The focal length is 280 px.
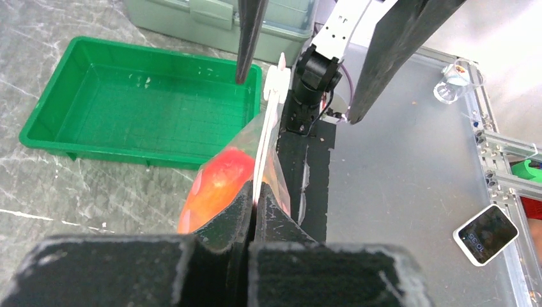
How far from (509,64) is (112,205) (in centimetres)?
136.8

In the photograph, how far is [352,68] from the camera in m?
0.738

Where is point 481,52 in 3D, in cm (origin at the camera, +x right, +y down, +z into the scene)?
(76.5, -37.3, 98.7)

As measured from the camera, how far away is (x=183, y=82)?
60.4 centimetres

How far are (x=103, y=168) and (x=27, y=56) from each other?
31.1 cm

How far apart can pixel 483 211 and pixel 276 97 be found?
0.677 meters

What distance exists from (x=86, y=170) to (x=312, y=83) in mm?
440

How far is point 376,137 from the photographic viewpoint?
639 millimetres

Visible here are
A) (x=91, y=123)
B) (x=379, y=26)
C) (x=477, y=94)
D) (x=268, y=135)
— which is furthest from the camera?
(x=477, y=94)

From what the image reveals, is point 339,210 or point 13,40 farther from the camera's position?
point 13,40

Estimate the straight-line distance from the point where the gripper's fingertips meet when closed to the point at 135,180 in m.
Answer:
0.411

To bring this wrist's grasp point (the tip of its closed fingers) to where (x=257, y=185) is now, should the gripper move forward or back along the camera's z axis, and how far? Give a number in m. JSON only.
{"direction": "back", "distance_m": 0.029}

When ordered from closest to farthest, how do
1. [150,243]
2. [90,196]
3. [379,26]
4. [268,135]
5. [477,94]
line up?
[150,243], [268,135], [379,26], [90,196], [477,94]

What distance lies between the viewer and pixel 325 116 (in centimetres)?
63.2

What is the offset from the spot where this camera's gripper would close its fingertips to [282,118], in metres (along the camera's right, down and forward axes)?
(0.034, -0.098, 0.459)

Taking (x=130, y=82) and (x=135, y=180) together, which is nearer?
(x=135, y=180)

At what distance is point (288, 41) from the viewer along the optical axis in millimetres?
609

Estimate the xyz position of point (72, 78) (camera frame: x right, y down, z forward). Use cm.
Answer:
(-37.6, -14.6, 51.9)

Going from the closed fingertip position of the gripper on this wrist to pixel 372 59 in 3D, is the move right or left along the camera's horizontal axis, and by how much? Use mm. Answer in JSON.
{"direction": "right", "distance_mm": 68}

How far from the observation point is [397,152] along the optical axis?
631 millimetres

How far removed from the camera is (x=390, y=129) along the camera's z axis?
0.661 meters

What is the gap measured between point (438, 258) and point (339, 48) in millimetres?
442

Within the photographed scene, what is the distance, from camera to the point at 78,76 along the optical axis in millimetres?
538

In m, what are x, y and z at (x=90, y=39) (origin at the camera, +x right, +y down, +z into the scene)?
(-0.351, -0.226, 0.532)

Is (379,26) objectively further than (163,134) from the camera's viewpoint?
No

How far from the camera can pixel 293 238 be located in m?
0.077

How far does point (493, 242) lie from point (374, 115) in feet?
1.185
